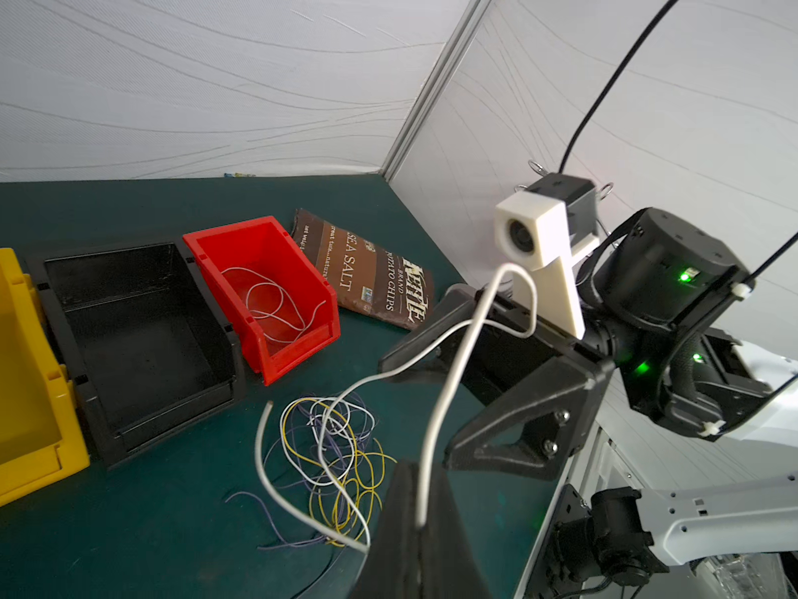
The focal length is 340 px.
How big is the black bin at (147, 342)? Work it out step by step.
Real size: about 17.8 cm
Opposite edges: (113, 248), (178, 431)
Apparent size = sqrt((178 - 113)^2 + (431 - 248)^2) = 194 px
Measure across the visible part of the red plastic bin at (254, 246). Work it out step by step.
Real size: about 18.1 cm
Opposite edges: (237, 223), (306, 357)
Apparent size = sqrt((306 - 237)^2 + (357 - 223)^2) = 151 px
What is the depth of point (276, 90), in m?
0.543
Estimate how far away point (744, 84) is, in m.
0.487
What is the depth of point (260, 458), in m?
0.359
